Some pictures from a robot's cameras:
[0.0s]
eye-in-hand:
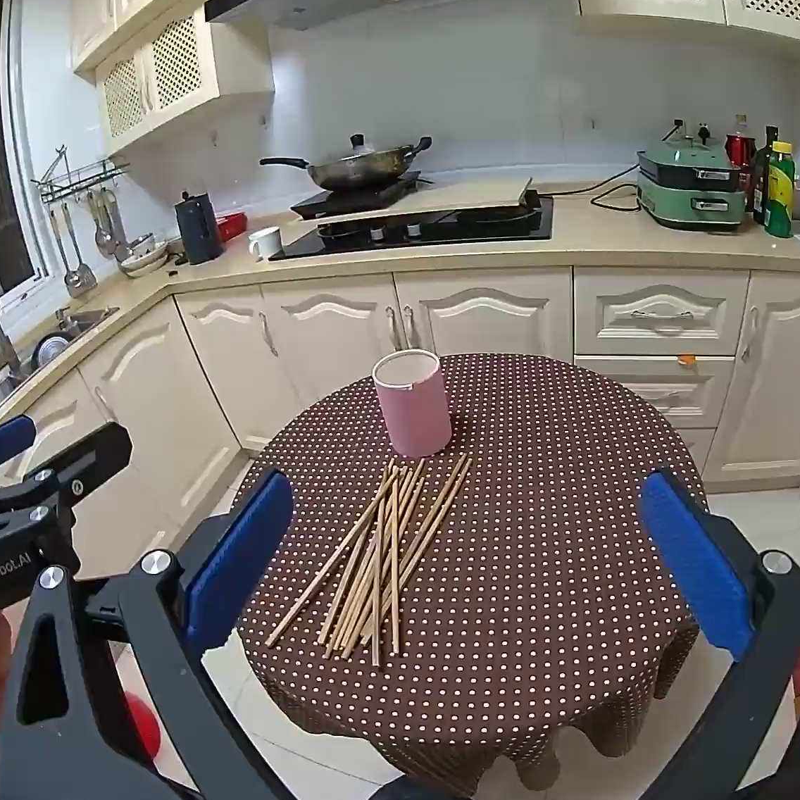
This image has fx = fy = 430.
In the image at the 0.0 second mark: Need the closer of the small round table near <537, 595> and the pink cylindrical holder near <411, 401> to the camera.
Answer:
the small round table
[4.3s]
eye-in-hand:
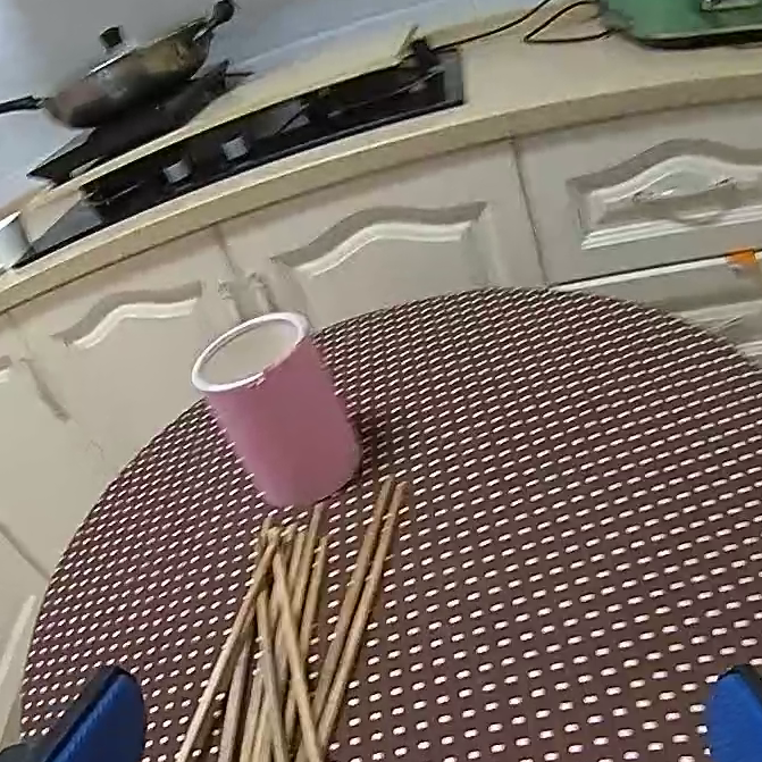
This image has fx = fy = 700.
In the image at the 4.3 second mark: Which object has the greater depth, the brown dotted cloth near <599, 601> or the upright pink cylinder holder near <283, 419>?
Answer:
the upright pink cylinder holder
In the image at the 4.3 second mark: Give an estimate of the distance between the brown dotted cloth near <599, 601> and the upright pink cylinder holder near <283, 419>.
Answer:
21.7 cm
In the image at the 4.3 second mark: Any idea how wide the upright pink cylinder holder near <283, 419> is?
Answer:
8.1 cm
